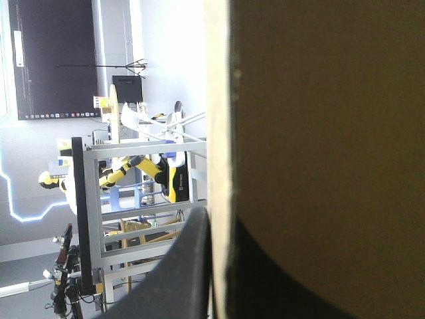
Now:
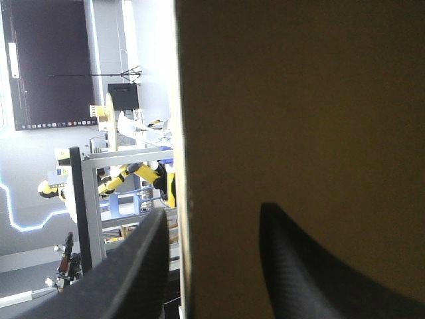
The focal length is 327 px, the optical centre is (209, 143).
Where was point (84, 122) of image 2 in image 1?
[87, 114]
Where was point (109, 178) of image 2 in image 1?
[111, 171]
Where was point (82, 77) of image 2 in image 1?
[87, 68]
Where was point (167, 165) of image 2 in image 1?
[169, 159]
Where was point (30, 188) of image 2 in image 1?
[31, 178]
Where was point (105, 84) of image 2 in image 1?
[110, 76]
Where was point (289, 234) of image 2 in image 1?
on the gripper
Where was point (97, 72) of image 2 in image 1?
[102, 63]
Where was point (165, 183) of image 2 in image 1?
[166, 178]
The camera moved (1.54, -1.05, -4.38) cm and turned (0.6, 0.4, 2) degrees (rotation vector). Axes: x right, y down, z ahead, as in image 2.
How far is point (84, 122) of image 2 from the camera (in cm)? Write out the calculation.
In image 1: (87, 114)
Lens distortion: small
With the camera's turn undone = (87, 114) rotated by (-0.6, -0.4, -2) degrees = (84, 122)
Shift in x = 84 − 84 = 0 px, too small to triangulate
Estimated depth ≈ 490.5 cm
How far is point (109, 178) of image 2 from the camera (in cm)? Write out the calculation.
In image 1: (111, 171)
Lens distortion: small
With the camera's turn undone = (111, 171) rotated by (-0.6, -0.4, -2) degrees = (110, 178)
Shift in x = 110 − 109 = 1 px, too small to triangulate
Estimated depth ≈ 330.4 cm
